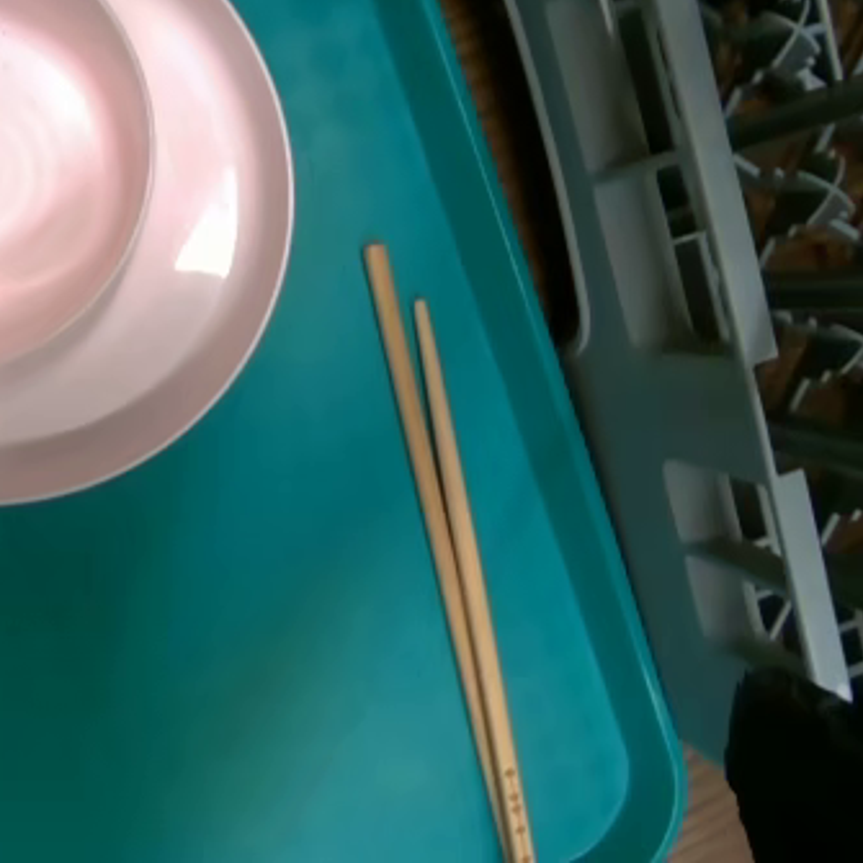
With pixel columns counted from the left edge, is the centre column minus the plate at (3, 436)'s column positive or negative?

Positive

If the teal tray at (173, 629) must leave the photo by the nearest side, which way does it travel, left or right?

Left

